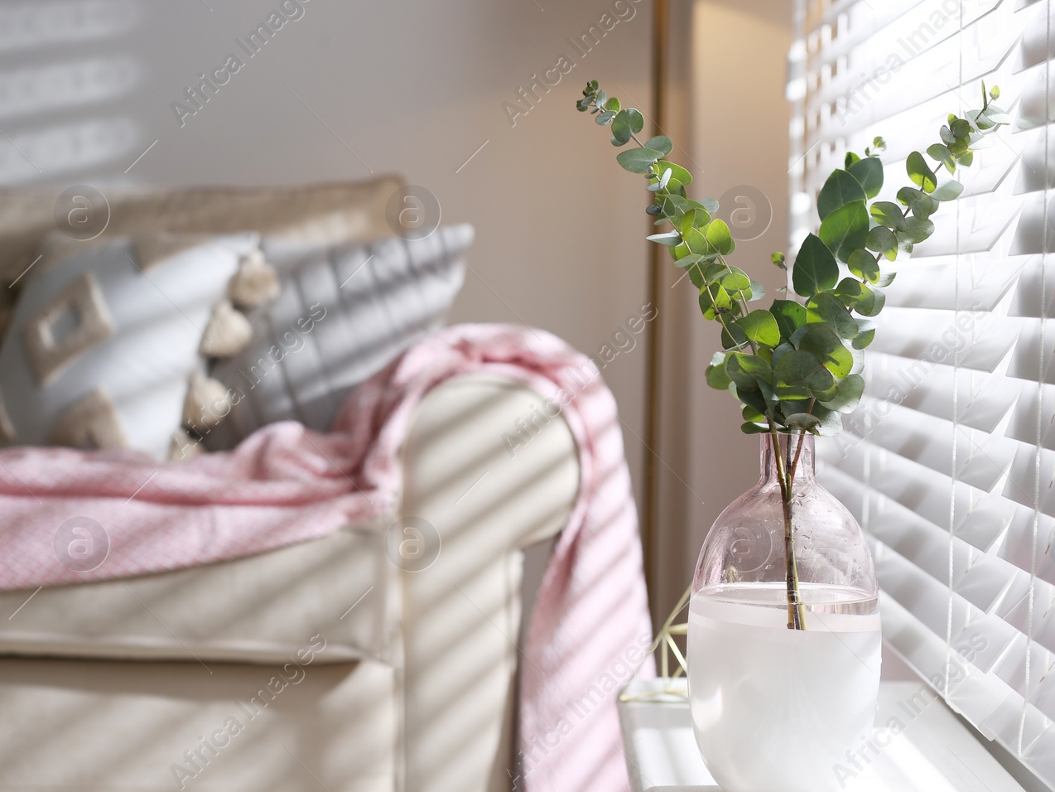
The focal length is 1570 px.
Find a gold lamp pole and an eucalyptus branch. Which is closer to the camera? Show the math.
Gold lamp pole: pixel (655, 283), depth ≈ 254.0 cm
Eucalyptus branch: pixel (827, 304), depth ≈ 106.5 cm
Depths: 106.5 < 254.0
Closer: eucalyptus branch
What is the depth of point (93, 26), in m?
2.789
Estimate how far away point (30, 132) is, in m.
2.815
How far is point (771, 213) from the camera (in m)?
2.447
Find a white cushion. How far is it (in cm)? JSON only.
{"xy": [106, 347], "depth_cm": 212.7}
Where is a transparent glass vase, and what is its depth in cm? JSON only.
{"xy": [782, 642], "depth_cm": 104.0}
